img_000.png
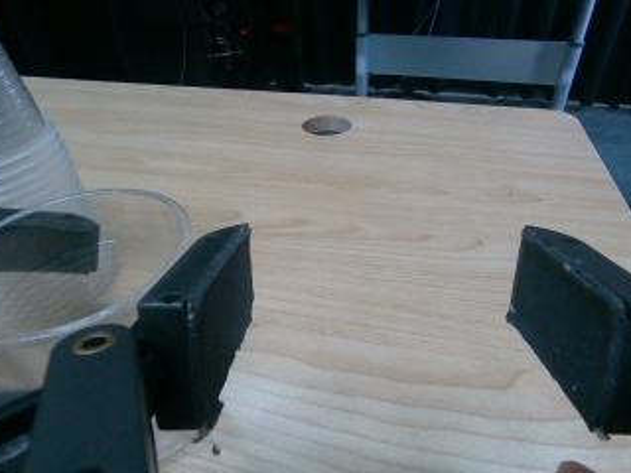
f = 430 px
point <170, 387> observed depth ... 7.5 centimetres
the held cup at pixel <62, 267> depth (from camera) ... 18.0 centimetres
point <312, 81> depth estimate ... 228.5 centimetres
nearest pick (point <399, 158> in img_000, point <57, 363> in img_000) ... point <57, 363> in img_000
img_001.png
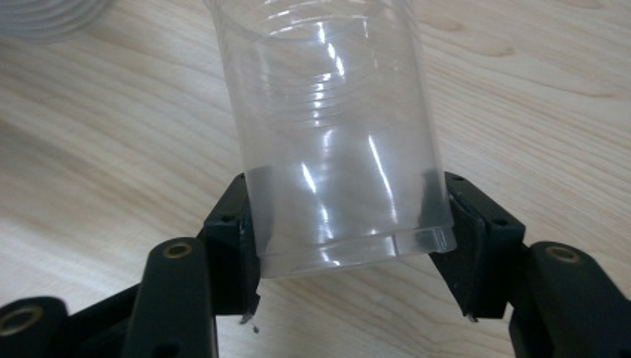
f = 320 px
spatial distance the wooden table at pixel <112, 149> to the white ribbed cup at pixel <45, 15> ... 7.3 centimetres
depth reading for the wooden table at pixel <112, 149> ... 15.5 centimetres
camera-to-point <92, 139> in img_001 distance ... 15.5 centimetres
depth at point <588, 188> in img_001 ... 17.4 centimetres
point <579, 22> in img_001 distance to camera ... 20.2 centimetres
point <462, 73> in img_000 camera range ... 157.9 centimetres
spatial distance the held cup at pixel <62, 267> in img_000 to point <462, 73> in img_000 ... 166.7 centimetres
